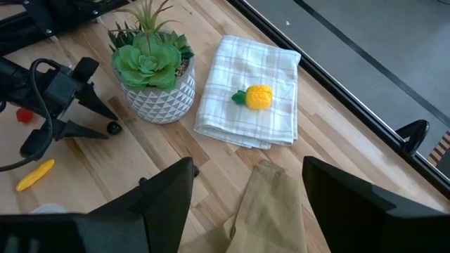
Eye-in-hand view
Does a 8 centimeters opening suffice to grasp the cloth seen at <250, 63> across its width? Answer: nope
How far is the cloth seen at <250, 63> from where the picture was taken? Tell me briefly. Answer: Seen from the camera, the cloth seen at <250, 63> lies at a depth of 51.8 centimeters.
